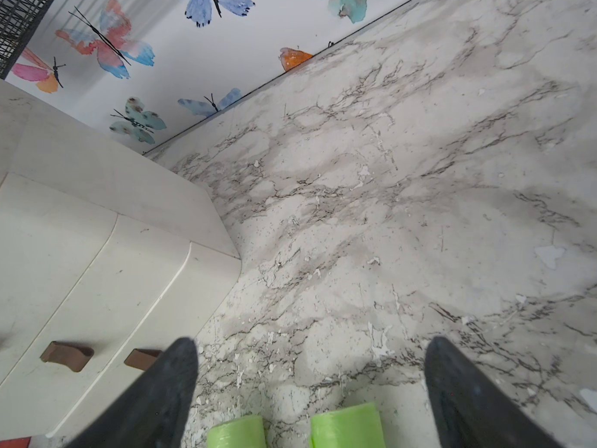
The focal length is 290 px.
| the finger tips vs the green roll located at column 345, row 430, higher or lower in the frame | higher |
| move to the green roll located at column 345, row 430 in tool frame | right: 2.7 centimetres / down: 13.3 centimetres / forward: 4.4 centimetres |
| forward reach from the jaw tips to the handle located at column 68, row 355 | 11.8 centimetres |
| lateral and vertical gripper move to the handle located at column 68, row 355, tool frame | left: 22.6 centimetres / down: 16.8 centimetres |
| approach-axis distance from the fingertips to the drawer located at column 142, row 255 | 15.9 centimetres |
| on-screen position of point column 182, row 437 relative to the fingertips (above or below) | below |
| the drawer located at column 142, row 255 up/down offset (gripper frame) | down: 8.9 centimetres |
